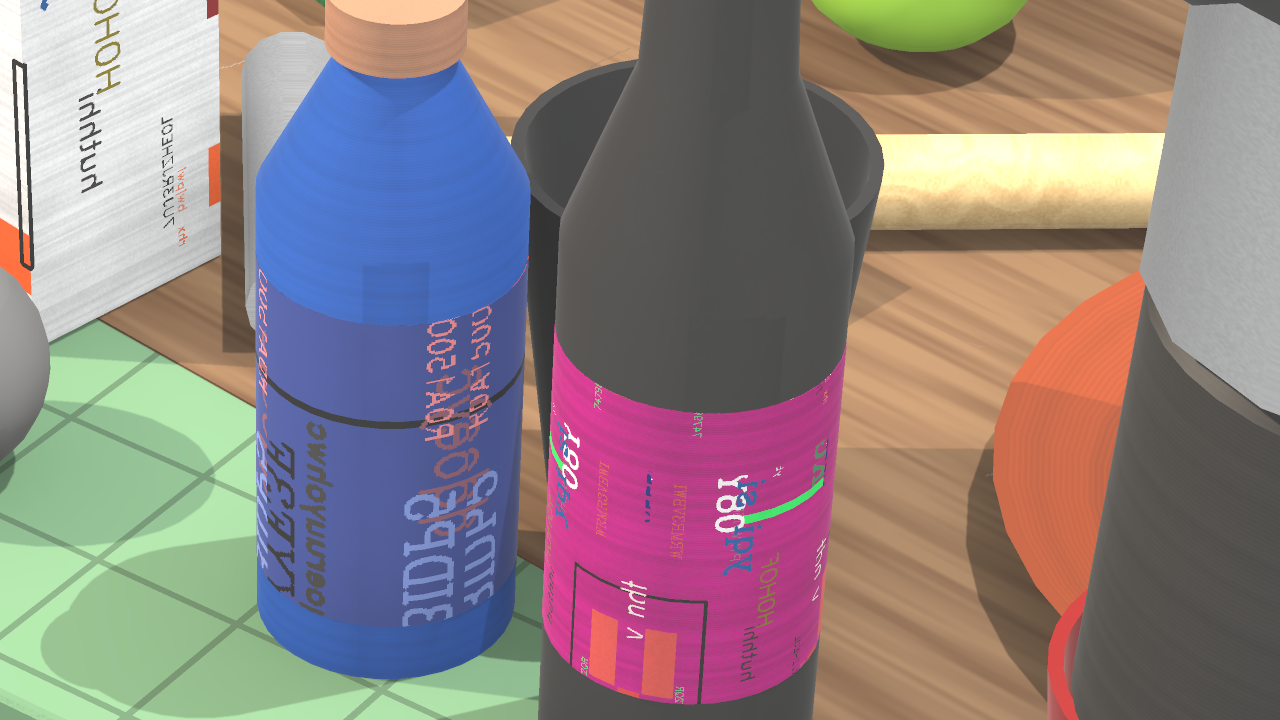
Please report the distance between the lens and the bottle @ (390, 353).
around 925 millimeters
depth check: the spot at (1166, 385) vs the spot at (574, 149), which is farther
the spot at (574, 149)
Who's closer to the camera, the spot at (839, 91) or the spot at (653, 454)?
the spot at (653, 454)
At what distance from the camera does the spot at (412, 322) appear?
around 921 millimeters
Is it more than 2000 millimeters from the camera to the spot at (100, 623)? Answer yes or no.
no
